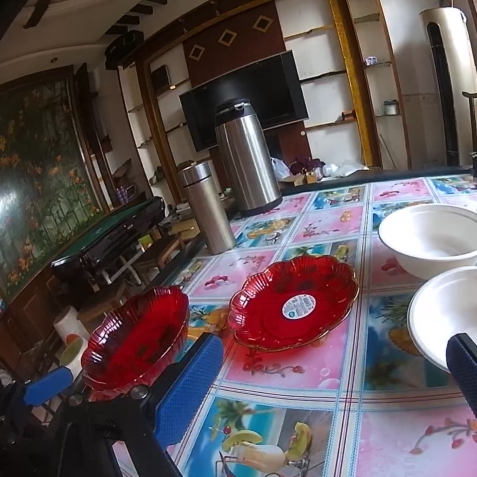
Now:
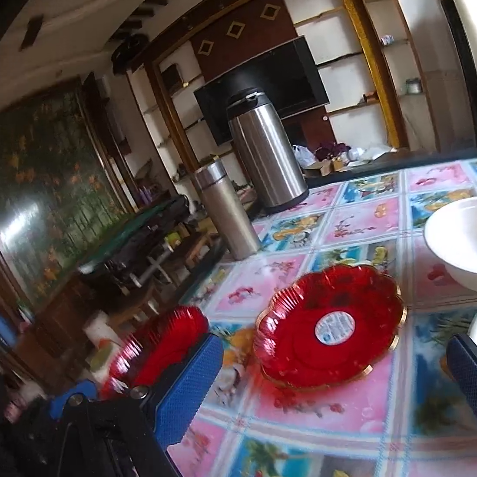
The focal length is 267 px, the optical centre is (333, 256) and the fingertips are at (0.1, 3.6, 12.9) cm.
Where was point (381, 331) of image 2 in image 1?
[338, 309]
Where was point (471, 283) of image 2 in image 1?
[416, 268]
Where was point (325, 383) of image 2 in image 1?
[289, 346]
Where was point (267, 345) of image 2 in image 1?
[239, 318]
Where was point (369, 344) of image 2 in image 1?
[328, 319]
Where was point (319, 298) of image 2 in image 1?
[286, 283]
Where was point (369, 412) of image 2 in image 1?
[326, 371]
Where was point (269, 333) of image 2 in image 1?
[241, 309]
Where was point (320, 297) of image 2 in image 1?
[288, 283]
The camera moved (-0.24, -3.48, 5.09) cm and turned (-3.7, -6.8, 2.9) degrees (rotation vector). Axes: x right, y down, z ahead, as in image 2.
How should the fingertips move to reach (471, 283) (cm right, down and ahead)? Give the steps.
Match in image 1: (416, 268)
Lens distortion: noticeable, but triangulation still works here
Corrected for the turn = (416, 268) rotated by (3.7, 6.8, -2.9) degrees = (452, 246)
Parallax in y = 246 − 283 = -37 px
Pixels from centre = 246 − 256 = -10 px
Depth = (focal length × move down − pixels from centre × move ahead) ÷ parallax = (267 × (-3.48) − (-10) × 5.09) ÷ (-37) = (-929.16 − (-50.9)) ÷ (-37) = -878.26 ÷ (-37) = 23.7 cm
Right of the camera ≈ 13.6 cm
Down from the camera ≈ 2.6 cm
From the fingertips = (right, down, depth) − fingertips = (13.6, 2.6, 23.7) − (0.1, 3.6, 12.9) = (13.5, -1.0, 10.8) cm
Would the fingertips close on that exact spot? no
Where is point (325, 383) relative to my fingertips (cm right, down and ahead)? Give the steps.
Match in image 1: (289, 346)
Lens distortion: too large to triangulate
Depth by eye ≈ 21.0 cm
Right of the camera ≈ -0.6 cm
Down from the camera ≈ 10.9 cm
From the fingertips = (right, down, depth) − fingertips = (-0.6, 10.9, 21.0) − (0.1, 3.6, 12.9) = (-0.7, 7.3, 8.1) cm
Would the fingertips close on that exact spot? no
